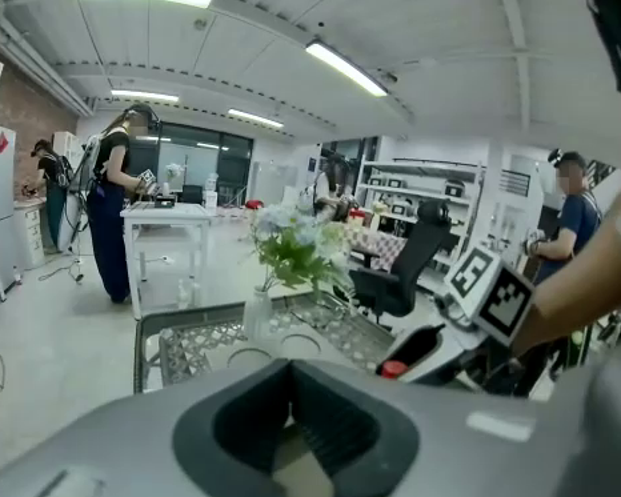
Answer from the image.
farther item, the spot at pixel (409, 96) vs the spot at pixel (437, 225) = the spot at pixel (409, 96)
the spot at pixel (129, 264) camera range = 100.2 cm
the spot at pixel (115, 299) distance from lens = 119.3 cm
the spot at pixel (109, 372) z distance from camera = 70.5 cm
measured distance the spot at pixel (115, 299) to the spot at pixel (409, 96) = 437.0 cm
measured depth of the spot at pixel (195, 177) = 432.0 cm
